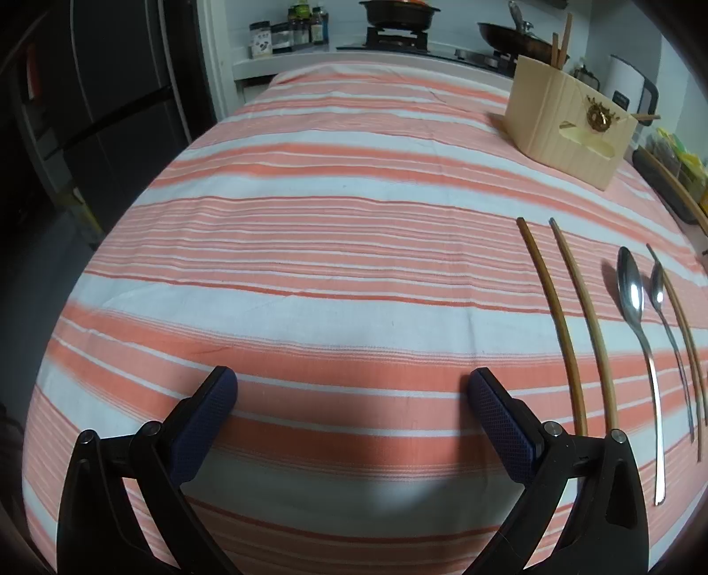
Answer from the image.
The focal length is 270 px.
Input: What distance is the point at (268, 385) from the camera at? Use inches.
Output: I'd estimate 4.2 in.
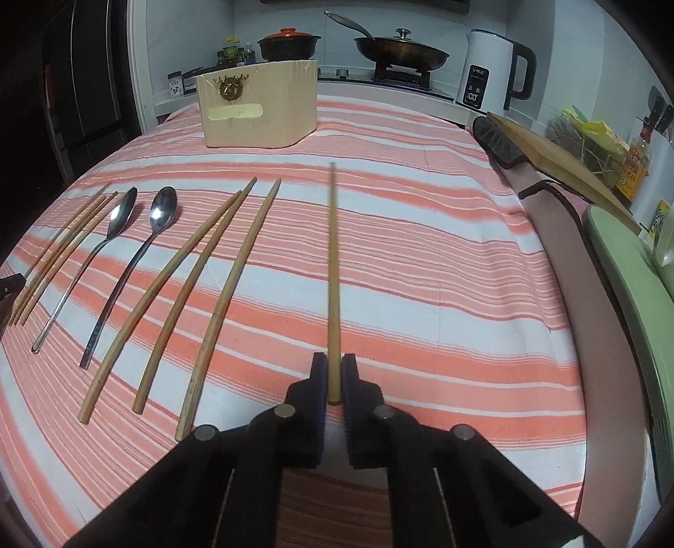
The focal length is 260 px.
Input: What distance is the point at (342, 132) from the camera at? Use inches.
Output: I'd estimate 13.8 in.
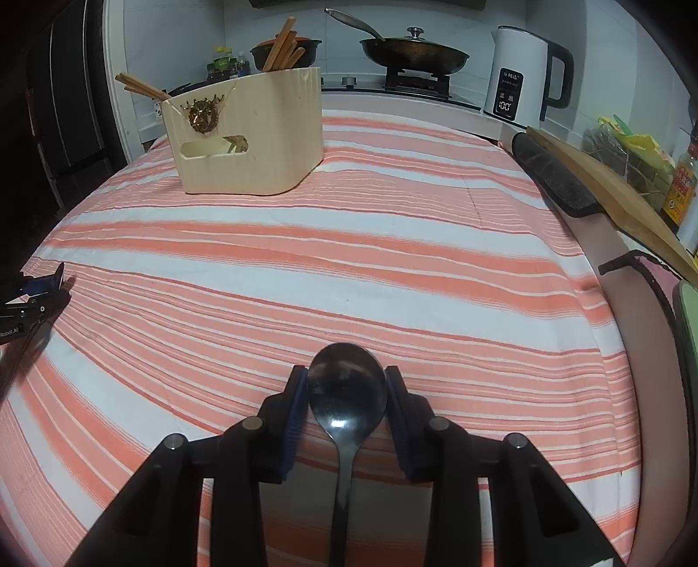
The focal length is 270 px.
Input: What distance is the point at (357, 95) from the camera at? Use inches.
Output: I'd estimate 17.2 in.
